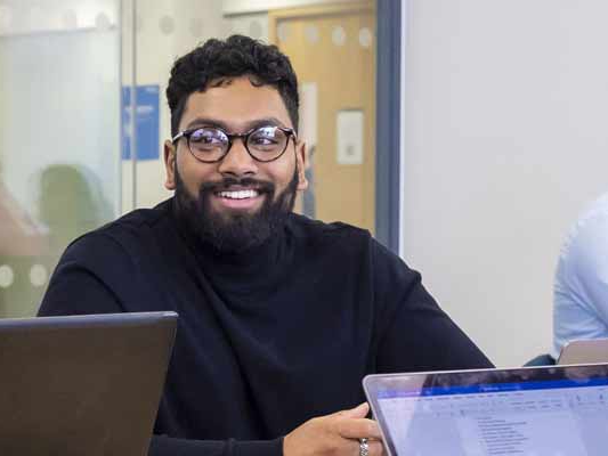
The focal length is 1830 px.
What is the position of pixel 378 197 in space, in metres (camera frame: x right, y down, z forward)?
(0.24, -0.10, 5.94)

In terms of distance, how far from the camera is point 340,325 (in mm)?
2911

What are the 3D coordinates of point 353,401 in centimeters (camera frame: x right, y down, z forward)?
(8, 27, 289)

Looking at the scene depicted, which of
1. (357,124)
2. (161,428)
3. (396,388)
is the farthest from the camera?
(357,124)

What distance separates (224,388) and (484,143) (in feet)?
10.7

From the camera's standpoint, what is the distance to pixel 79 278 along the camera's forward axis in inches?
109

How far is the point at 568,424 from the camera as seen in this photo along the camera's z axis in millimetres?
2226

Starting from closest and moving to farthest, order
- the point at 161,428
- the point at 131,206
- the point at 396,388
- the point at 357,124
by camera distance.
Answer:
the point at 396,388
the point at 161,428
the point at 131,206
the point at 357,124

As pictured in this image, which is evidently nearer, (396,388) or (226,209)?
(396,388)

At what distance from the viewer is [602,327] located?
4.32 metres

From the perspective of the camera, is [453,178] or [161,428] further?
[453,178]

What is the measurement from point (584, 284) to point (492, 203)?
5.33ft

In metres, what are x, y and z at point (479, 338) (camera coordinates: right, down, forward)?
(0.56, 0.36, 6.01)

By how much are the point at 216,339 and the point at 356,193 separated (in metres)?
3.06

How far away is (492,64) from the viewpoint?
5889mm

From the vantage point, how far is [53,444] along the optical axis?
2053 millimetres

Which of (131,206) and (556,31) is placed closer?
(131,206)

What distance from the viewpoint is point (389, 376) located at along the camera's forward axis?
7.01ft

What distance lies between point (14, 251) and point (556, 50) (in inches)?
81.0

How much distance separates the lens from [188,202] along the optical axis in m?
2.92

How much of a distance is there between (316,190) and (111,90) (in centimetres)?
106

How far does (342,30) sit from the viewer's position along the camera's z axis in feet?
18.7

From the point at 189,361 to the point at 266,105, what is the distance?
0.45 m
